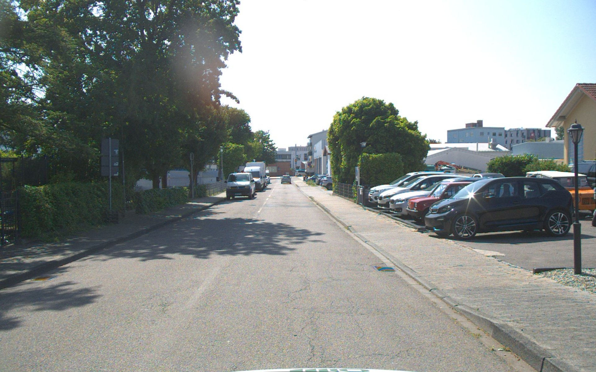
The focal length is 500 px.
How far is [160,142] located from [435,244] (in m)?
15.4

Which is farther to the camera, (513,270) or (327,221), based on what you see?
(327,221)

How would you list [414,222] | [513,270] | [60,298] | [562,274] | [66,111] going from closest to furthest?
[60,298], [562,274], [513,270], [414,222], [66,111]

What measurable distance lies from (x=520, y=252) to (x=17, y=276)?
970cm

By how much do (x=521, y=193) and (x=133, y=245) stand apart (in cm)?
1042

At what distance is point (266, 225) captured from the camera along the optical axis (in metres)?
17.4

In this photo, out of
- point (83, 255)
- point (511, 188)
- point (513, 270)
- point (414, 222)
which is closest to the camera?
point (513, 270)

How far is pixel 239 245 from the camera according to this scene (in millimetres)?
12138

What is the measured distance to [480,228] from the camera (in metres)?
13.4

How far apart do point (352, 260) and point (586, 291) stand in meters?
4.31

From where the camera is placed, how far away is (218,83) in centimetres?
2429

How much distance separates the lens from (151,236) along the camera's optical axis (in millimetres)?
15194

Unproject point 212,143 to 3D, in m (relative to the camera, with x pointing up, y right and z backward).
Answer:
(2.93, -6.92, -38.50)

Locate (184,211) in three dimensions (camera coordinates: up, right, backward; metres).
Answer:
(-1.33, -5.77, -24.54)

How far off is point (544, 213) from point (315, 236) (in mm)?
6254

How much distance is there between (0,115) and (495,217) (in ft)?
41.4

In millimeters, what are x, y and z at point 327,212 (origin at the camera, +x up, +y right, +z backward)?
(-1355, 1191, -24229)

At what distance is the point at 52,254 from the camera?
10.9 metres

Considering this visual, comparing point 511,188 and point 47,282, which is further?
point 511,188

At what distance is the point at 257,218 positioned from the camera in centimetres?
2003

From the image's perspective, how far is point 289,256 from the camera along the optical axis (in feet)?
34.4

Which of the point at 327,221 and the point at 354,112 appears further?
the point at 354,112

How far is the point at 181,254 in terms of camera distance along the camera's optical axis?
1081cm
